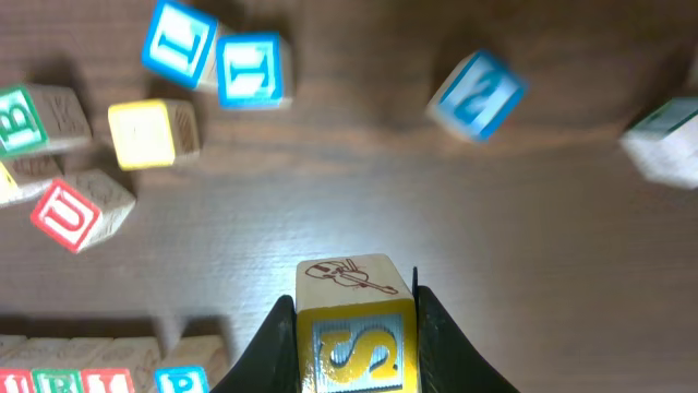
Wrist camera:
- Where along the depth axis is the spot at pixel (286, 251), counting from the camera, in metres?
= 0.218
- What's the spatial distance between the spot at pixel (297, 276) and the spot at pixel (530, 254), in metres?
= 0.166
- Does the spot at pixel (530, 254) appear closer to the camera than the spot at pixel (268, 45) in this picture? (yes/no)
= no
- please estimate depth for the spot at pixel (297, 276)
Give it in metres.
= 0.102
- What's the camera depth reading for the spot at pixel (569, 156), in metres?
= 0.199
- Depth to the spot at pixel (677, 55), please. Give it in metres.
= 0.185
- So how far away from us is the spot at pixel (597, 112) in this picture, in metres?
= 0.193
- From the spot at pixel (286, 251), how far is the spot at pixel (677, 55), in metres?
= 0.239
